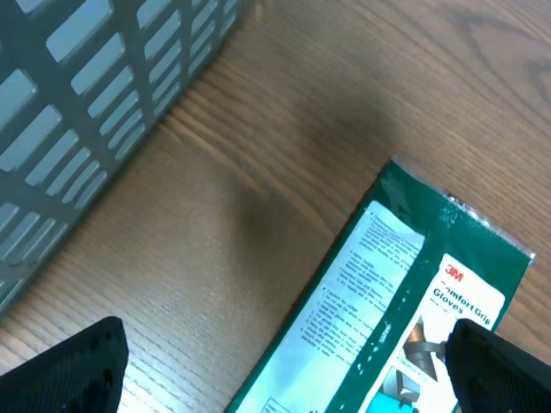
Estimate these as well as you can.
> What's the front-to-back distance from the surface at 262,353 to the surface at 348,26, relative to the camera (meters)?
0.071
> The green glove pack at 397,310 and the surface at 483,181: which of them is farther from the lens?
surface at 483,181
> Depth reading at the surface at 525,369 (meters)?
0.066
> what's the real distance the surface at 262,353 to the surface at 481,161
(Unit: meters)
0.244
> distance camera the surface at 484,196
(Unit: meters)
0.312
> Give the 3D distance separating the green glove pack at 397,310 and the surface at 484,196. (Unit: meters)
0.132
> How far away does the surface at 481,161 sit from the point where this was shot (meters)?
0.319
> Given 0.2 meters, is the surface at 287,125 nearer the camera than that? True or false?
False.
